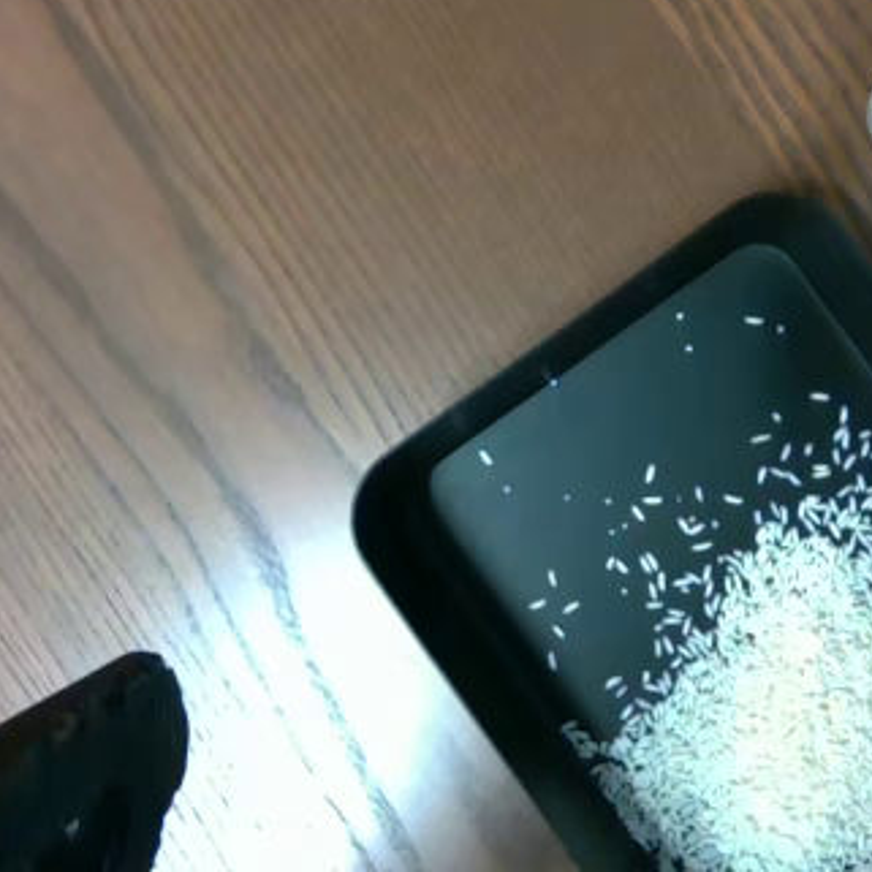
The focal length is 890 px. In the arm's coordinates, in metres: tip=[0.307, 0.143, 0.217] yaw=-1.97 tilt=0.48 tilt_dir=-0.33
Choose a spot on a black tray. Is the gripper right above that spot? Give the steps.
Black tray: pixel (498, 501)
Where the gripper would land: (586, 494)
Gap right in the picture ≈ -0.032 m
Gap up in the picture ≈ -0.002 m
Picture right, in the arm's axes = (cos(yaw), sin(yaw)) = (cos(-1.97), sin(-1.97)) = (-0.389, -0.921)
Picture up, in the arm's axes = (-sin(yaw), cos(yaw)) = (0.921, -0.389)
Move = gap right × picture right + gap up × picture up = -0.032 × (-0.389, -0.921) + (-0.002) × (0.921, -0.389) = (0.011, 0.030) m
New position = tip + move = (0.307, 0.143) + (0.011, 0.030) = (0.318, 0.173) m
Distance to move = √(0.011² + 0.030²) = 0.032 m
Lined up (within 0.02 m)? 0.032 ≥ 0.02, so no
